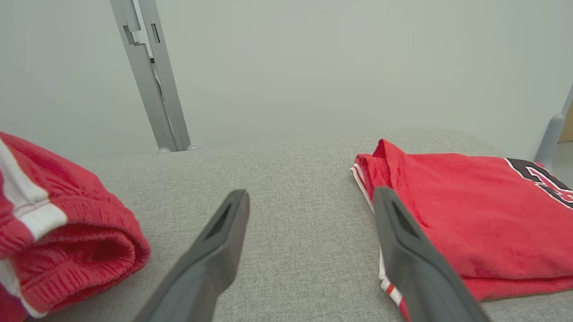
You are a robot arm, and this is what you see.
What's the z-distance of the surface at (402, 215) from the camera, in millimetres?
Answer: roughly 91 mm
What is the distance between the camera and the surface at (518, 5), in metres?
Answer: roughly 0.641 m
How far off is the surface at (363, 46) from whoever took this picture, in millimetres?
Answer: roughly 664 mm
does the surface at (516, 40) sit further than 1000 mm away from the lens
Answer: no
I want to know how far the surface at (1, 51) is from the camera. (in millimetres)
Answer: roughly 610 mm
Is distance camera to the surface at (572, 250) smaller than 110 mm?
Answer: no
